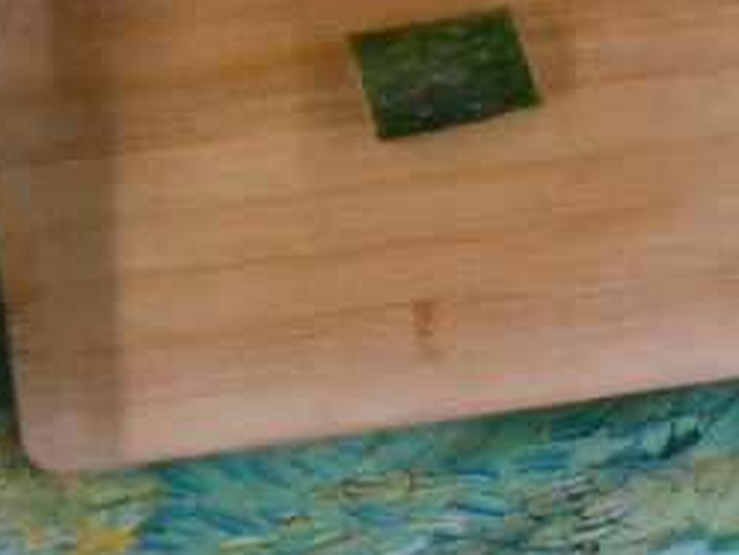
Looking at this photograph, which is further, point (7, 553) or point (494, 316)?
point (7, 553)

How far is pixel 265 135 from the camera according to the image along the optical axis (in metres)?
0.435

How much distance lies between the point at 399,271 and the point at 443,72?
0.065m

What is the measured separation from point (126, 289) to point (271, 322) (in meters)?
0.047

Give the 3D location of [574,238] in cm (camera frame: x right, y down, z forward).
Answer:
(6.6, -1.3, 42.8)

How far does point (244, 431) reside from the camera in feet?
1.441

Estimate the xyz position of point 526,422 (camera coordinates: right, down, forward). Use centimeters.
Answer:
(5.2, 4.9, 44.4)

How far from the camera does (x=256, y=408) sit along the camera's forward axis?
1.437 feet

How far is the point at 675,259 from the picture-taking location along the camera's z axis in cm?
42.5

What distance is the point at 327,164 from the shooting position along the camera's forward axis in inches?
17.07

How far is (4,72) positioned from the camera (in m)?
0.441

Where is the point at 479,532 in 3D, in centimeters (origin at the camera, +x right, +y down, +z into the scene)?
(3.7, 8.6, 44.7)

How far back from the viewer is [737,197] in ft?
1.388

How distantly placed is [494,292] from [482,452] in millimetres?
57

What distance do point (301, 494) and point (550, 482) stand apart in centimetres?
8.4

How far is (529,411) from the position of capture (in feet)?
1.454

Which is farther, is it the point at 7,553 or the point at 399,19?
the point at 7,553

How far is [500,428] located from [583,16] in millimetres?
138

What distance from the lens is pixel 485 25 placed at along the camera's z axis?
1.364 feet

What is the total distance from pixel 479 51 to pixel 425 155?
3.9 cm
